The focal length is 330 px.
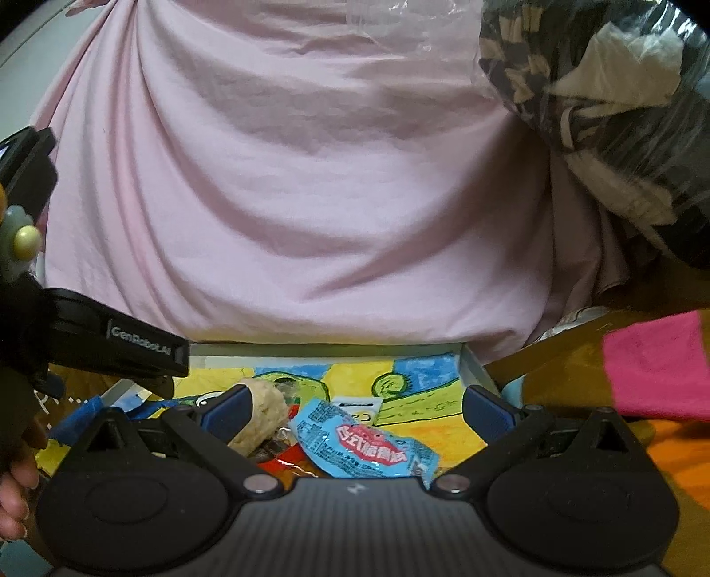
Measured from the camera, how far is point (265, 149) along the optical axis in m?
0.367

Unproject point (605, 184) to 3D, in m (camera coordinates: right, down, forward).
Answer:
(0.243, -0.121, 0.238)

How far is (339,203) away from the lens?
13.87 inches

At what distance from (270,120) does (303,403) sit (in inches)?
13.39

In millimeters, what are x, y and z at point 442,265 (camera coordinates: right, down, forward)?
(93, -47, 355)

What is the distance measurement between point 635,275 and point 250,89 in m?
0.557

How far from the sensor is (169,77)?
0.353 meters

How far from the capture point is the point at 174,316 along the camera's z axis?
1.140 feet

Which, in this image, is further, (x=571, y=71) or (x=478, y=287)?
(x=478, y=287)

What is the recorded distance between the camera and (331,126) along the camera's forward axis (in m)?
0.363

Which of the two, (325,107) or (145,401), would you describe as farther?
(325,107)

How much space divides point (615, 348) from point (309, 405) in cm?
20.5

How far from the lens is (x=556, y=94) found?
19.4 cm

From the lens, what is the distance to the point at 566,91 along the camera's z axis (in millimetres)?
184

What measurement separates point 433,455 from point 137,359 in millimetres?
173

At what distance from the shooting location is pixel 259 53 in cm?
36.9

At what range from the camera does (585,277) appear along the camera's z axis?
31.4 centimetres

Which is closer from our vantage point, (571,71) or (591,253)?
(571,71)

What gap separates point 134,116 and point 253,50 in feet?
0.700

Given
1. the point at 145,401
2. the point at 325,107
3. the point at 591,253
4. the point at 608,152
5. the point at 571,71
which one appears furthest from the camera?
the point at 325,107

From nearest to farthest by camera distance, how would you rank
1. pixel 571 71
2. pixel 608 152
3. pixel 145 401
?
pixel 571 71, pixel 608 152, pixel 145 401

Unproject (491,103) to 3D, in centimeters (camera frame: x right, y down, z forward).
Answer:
(18.3, -27.9, 36.1)

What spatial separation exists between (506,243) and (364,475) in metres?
0.310
